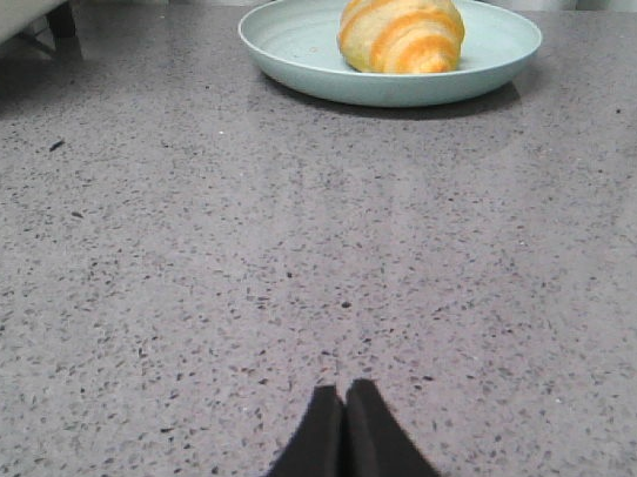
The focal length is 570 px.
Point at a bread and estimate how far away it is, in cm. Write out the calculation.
Pixel: (401, 33)
Opposite edges: (337, 37), (463, 37)
Span in pixels = 463 - 337 = 126 px
Actual span ≈ 8.1 cm
Depth = focal length × actual span / span in pixels = 570 × 8.1 / 126 = 36.6 cm
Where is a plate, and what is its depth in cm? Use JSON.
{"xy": [297, 48], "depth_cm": 43.2}
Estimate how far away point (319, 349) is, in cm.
18.9
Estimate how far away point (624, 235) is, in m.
0.25
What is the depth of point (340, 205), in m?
0.26
